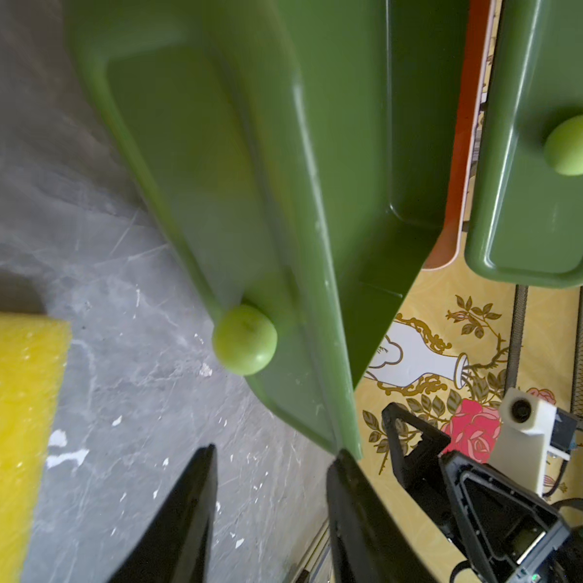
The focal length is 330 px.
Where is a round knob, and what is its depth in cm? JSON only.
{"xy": [244, 341], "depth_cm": 11.1}
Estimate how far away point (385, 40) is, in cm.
19.9
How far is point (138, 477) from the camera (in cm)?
18.9
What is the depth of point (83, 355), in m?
0.152
